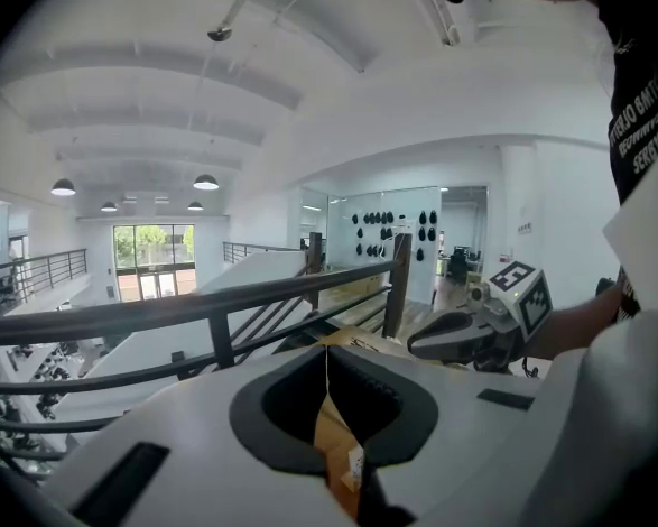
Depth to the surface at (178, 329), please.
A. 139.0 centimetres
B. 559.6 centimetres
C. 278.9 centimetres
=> A
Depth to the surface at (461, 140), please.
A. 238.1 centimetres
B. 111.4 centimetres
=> B
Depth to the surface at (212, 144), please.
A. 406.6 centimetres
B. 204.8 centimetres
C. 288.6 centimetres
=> C
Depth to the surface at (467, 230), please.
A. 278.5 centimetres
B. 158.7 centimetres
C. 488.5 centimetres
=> C
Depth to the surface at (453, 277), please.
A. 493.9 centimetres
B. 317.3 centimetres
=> A
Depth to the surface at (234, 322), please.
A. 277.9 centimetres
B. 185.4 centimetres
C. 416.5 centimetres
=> B
